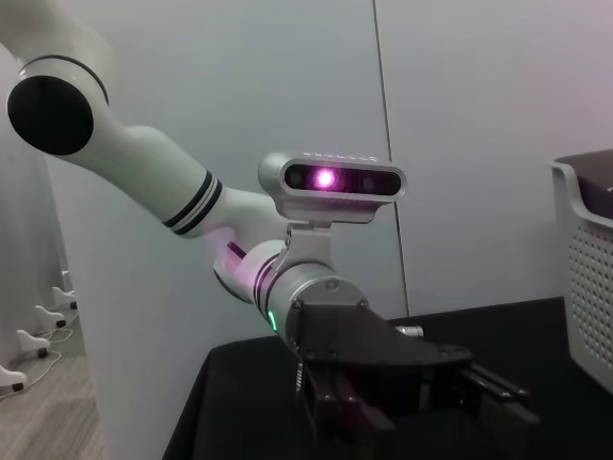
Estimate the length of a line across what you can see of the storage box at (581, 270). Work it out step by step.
Actual size ≈ 19.2 cm
Endpoints: (581, 154), (581, 367)
Size in pixels = 367 - 154 = 213 px
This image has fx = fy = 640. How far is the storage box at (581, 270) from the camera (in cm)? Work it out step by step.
Distance = focal length · actual size / size in pixels = 640 · 19.2 / 213 = 57.7 cm
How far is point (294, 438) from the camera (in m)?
0.562
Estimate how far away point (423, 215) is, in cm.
77.2
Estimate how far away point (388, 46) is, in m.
0.730
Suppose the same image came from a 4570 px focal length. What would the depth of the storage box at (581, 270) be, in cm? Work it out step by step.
Distance = focal length · actual size / size in pixels = 4570 · 19.2 / 213 = 411.9 cm
